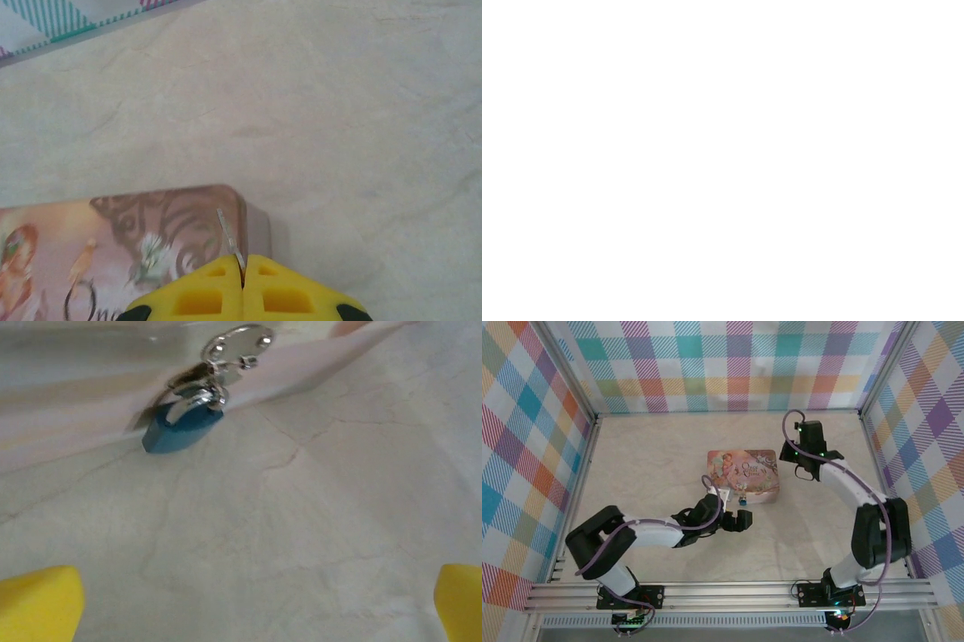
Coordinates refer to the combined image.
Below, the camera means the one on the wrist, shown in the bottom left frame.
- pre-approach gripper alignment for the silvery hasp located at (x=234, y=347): 0.01 m left, 0.06 m up
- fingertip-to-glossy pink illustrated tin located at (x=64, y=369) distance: 0.07 m
